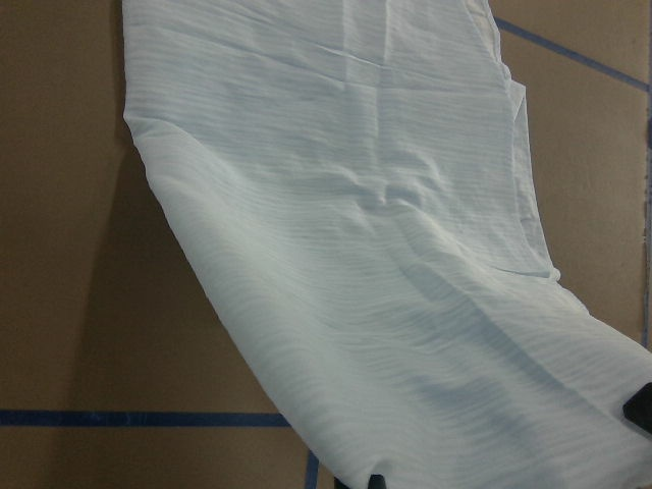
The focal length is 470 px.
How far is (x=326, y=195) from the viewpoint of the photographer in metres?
0.359

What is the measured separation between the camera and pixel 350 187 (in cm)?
36.5

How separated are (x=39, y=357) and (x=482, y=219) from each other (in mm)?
350

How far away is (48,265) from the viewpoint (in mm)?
306

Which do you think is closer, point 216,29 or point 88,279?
point 88,279

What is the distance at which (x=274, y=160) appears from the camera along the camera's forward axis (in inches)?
13.84

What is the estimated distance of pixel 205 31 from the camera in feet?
1.132

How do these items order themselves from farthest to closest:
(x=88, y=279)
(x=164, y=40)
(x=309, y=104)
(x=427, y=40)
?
(x=427, y=40), (x=309, y=104), (x=164, y=40), (x=88, y=279)

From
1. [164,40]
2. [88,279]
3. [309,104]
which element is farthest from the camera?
[309,104]

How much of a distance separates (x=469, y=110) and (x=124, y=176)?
294mm

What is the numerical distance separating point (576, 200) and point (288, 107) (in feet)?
0.966

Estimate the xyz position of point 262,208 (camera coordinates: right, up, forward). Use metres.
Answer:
(-0.046, 0.028, 0.337)

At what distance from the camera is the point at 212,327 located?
33.2 centimetres

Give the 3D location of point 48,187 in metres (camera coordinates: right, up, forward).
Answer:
(-0.183, 0.039, 0.310)

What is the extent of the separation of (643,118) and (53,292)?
576 mm

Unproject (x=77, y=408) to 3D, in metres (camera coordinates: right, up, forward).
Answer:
(-0.158, -0.102, 0.301)

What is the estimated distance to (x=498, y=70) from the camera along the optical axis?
44.1 cm

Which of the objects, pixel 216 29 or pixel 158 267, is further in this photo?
pixel 216 29

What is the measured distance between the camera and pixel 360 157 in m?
0.373

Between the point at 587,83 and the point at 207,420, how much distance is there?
1.561ft

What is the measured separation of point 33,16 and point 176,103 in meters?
0.110

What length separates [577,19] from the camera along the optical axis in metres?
0.490

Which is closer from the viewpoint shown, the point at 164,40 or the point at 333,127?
the point at 164,40
